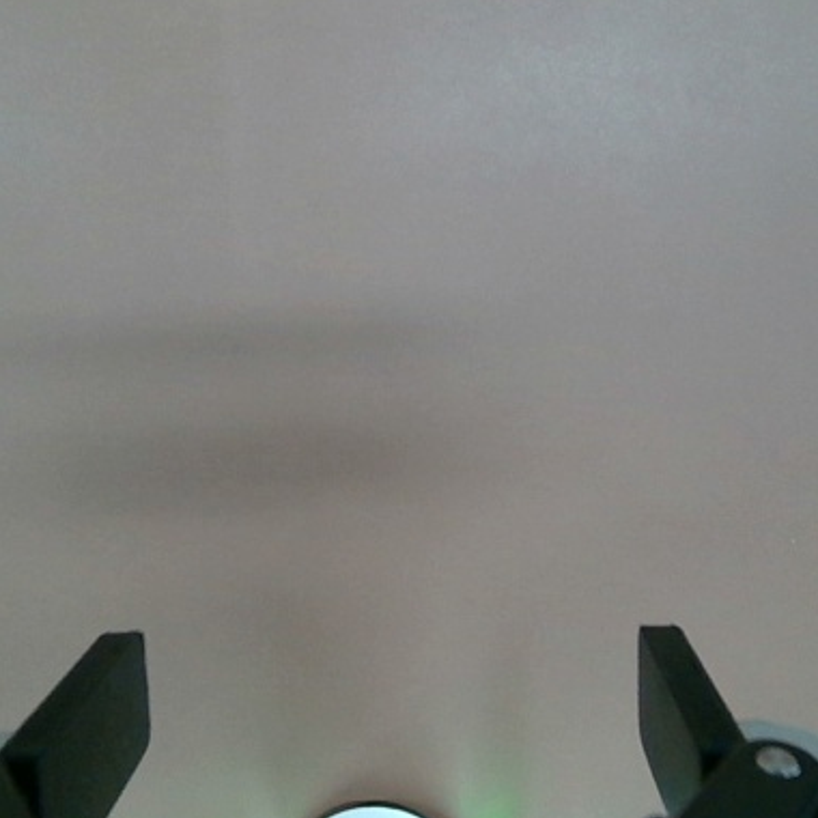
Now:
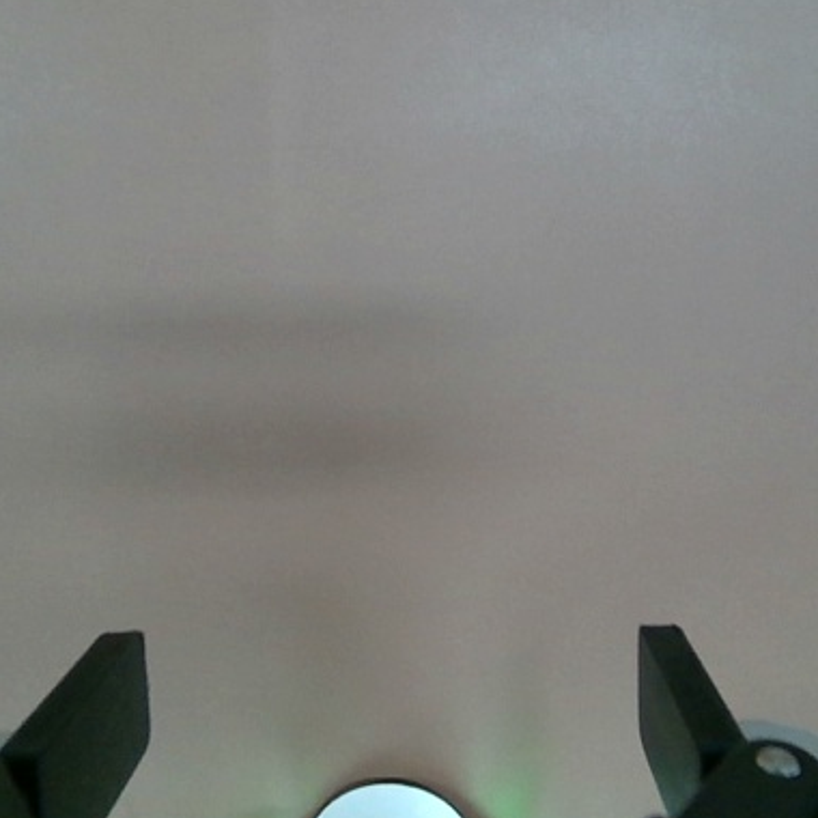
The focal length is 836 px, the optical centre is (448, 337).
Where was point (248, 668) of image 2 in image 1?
[226, 694]
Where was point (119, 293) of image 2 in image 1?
[82, 322]
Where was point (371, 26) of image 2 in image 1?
[325, 48]
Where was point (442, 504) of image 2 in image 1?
[414, 522]
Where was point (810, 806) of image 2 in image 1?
on the gripper
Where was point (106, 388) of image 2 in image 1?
[72, 418]
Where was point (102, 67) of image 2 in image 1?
[56, 96]
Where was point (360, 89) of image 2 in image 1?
[316, 110]
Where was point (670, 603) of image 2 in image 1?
[647, 613]
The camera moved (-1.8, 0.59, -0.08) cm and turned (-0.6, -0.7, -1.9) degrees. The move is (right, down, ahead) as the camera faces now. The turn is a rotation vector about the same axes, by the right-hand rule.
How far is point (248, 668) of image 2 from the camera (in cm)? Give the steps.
In image 1: (226, 694)
Lens distortion: small
Without the rotation = (226, 694) rotated by (0.6, 0.7, 1.9) degrees = (226, 675)
Disparity in x = 226 - 248 = -22 px
Pixels from centre = 226 - 448 = -222 px
Depth = (focal length × move right - pixels from centre × move ahead) / disparity = (836 × (-1.8) - (-222) × (-0.08)) / (-22) = (-1504.8 - 17.76) / (-22) = -1522.56 / (-22) = 69.2 cm
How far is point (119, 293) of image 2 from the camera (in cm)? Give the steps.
In image 1: (82, 322)
Lens distortion: small
Without the rotation = (82, 322) rotated by (0.6, 0.7, 1.9) degrees = (95, 301)
Disparity in x = 95 - 119 = -24 px
Pixels from centre = 95 - 448 = -353 px
Depth = (focal length × move right - pixels from centre × move ahead) / disparity = (836 × (-1.8) - (-353) × (-0.08)) / (-24) = (-1504.8 - 28.24) / (-24) = -1533.04 / (-24) = 63.9 cm
